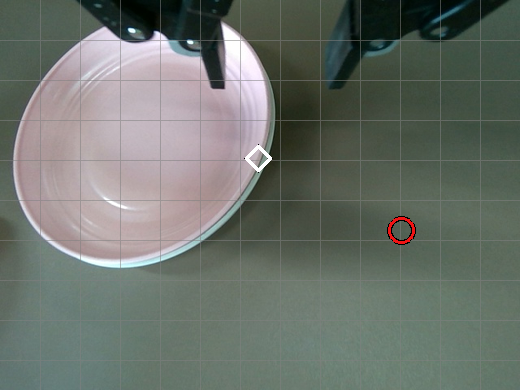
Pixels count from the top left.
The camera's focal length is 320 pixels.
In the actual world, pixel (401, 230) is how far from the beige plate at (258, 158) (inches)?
Approximately 3.9 in
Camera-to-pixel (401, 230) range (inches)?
Approximately 7.6 in
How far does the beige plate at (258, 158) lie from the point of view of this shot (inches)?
Approximately 8.0 in
